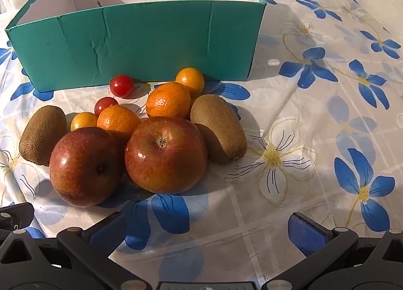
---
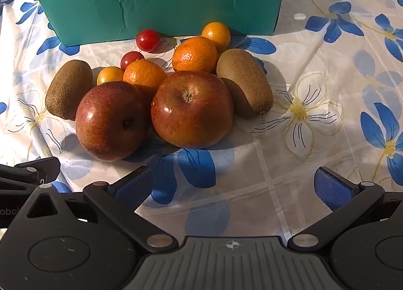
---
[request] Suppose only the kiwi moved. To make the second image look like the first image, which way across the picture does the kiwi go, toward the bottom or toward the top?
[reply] toward the bottom
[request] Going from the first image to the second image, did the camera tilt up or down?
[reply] down
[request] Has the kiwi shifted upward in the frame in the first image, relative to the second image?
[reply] no
